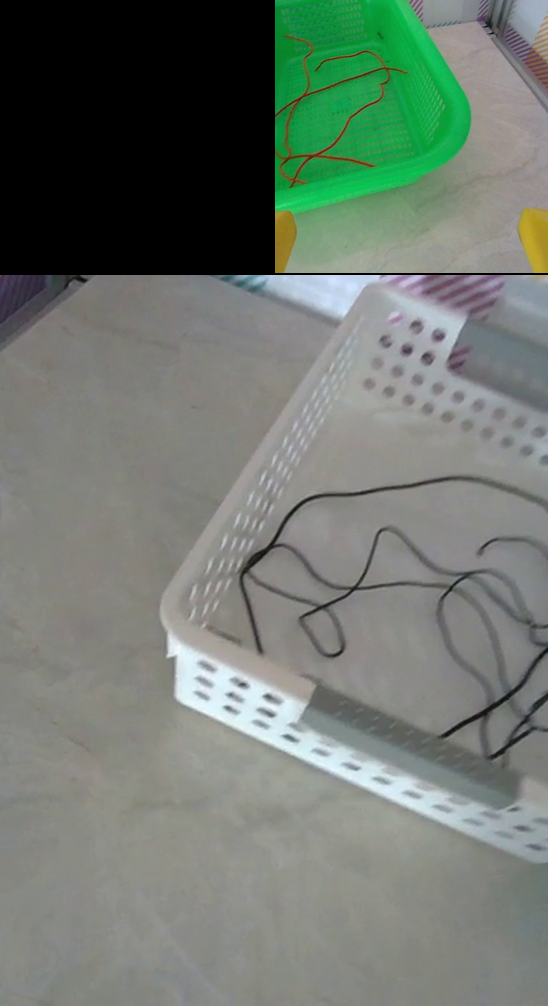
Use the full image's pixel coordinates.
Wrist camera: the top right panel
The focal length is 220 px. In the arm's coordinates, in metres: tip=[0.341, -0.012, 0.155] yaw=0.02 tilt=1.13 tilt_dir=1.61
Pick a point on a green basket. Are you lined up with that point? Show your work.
Green basket: at (365, 185)
Where the gripper would land if lowered straight down: (413, 272)
Error right in the picture ≈ -0.031 m
Error up in the picture ≈ 0.044 m
Picture right, in the arm's axes = (cos(yaw), sin(yaw)) = (cos(0.02), sin(0.02)) = (1.000, 0.020)
Picture up, in the arm's axes = (-sin(yaw), cos(yaw)) = (-0.020, 1.000)
Move = error right × picture right + error up × picture up = -0.031 × (1.000, 0.020) + 0.044 × (-0.020, 1.000) = (-0.032, 0.043) m
New position = tip + move = (0.341, -0.012) + (-0.032, 0.043) = (0.309, 0.031) m
Distance to move = √((-0.032)² + 0.043²) = 0.054 m
Lined up (within 0.02 m)? 0.054 ≥ 0.02, so no
